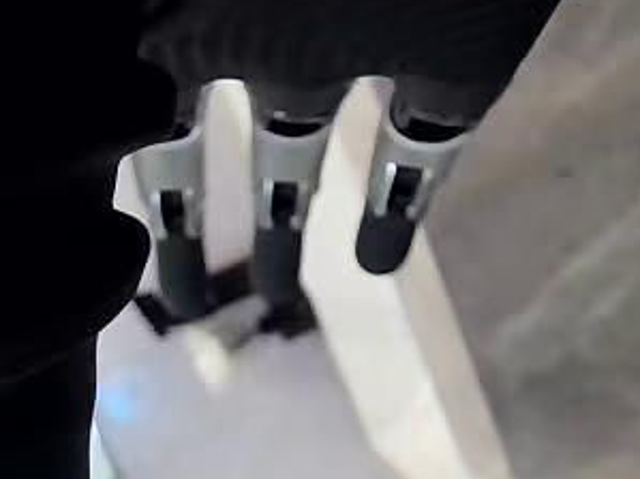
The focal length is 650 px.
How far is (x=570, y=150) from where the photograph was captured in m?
0.29

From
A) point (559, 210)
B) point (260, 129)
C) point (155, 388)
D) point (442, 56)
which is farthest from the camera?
point (155, 388)

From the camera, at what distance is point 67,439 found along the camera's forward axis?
0.07 m

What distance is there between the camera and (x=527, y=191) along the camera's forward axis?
0.956 ft

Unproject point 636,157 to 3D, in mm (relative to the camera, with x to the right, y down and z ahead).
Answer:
(129, -31, 296)

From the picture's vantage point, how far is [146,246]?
7.3cm

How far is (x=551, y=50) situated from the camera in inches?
11.54

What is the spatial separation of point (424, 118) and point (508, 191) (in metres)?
0.18

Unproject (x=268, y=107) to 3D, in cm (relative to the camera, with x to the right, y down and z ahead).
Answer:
(-1.0, -2.4, 13.1)

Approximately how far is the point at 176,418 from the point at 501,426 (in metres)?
0.51

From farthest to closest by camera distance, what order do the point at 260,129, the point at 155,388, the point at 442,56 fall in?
1. the point at 155,388
2. the point at 260,129
3. the point at 442,56

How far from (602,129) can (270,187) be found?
0.626 ft

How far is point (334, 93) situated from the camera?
0.12 meters

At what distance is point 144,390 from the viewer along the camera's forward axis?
2.342ft

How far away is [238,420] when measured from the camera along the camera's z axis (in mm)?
723

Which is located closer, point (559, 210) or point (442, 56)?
point (442, 56)

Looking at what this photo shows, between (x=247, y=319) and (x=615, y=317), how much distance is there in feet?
1.60

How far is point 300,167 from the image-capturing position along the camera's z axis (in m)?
0.15

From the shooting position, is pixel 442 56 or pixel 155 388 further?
pixel 155 388

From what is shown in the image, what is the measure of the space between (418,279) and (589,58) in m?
0.11

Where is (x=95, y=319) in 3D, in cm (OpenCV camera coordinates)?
(-2.3, 0.8, 6.4)

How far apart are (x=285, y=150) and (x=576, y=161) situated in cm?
18.8
